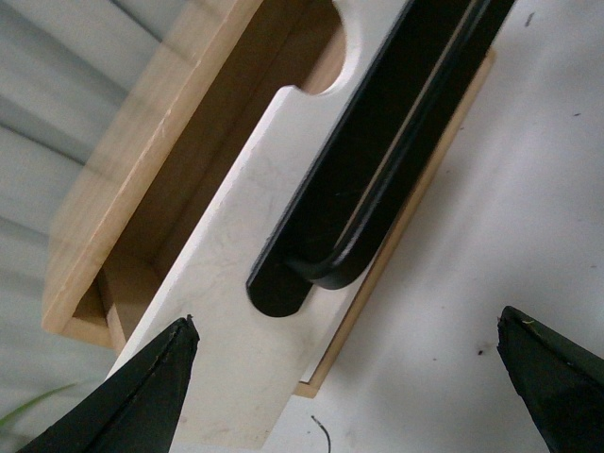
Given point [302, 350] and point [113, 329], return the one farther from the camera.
Point [113, 329] is further away.

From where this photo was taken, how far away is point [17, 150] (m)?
0.398 m or so.

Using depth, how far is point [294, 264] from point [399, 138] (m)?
They're about 0.059 m apart.

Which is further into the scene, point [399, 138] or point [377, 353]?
Point [377, 353].

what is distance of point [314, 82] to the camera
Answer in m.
Point [314, 82] sits about 0.285 m away.

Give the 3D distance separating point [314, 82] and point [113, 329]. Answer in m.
approx 0.216 m

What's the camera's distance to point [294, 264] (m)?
It's 0.138 m away.

